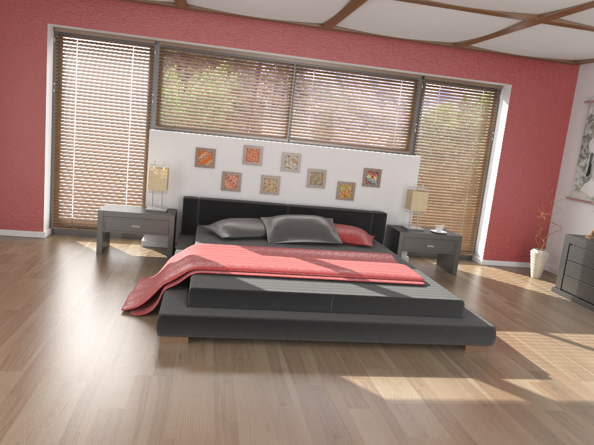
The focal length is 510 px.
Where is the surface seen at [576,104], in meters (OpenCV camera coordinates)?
(3.21, -1.36, 5.90)

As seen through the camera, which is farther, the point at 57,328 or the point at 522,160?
the point at 522,160

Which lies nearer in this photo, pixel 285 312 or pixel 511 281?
pixel 285 312

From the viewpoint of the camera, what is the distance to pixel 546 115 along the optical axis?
5.94 meters

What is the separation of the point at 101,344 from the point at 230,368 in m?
0.78

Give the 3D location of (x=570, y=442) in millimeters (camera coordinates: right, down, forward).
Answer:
(1299, 1048, 2443)

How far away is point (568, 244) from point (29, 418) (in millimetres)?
4819

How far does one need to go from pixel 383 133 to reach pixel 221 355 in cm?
366

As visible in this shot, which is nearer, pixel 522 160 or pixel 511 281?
pixel 511 281

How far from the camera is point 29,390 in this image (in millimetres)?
2407

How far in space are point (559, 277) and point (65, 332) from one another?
4529 mm

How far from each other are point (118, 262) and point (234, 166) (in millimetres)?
1516

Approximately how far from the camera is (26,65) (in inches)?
195

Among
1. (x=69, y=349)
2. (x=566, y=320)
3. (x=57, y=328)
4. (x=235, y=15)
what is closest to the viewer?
(x=69, y=349)

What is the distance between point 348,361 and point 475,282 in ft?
8.80

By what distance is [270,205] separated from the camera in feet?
17.4

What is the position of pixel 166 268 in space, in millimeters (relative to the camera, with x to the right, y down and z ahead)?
(-961, 340, 3797)

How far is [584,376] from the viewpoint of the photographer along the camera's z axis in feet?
10.6

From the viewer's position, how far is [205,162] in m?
5.30

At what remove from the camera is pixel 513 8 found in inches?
147

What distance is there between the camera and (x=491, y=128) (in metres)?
6.03

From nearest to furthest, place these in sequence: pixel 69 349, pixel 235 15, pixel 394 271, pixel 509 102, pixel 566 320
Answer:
pixel 69 349
pixel 394 271
pixel 566 320
pixel 235 15
pixel 509 102

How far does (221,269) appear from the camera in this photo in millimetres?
3531
